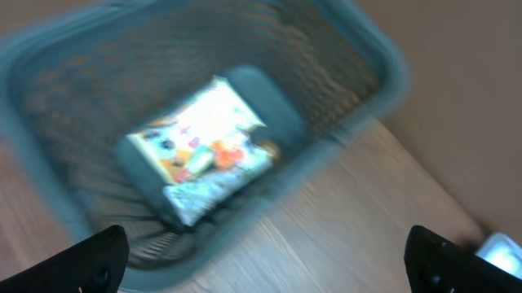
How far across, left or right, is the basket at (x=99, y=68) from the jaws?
21.9 cm to the left
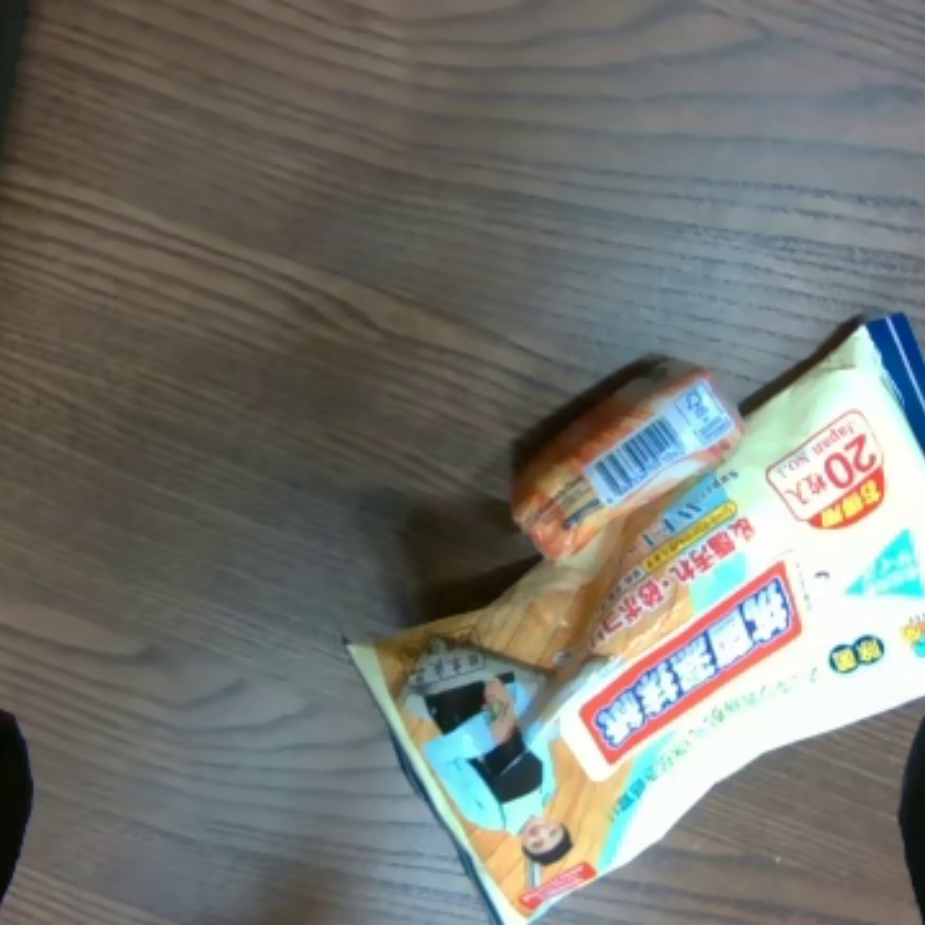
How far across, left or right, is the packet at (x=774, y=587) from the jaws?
10.9 cm to the right
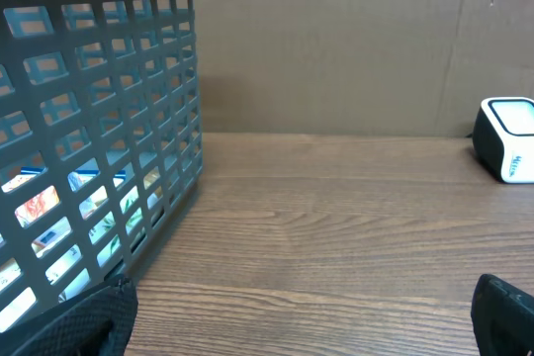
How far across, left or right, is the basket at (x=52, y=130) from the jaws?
13.5 cm to the left
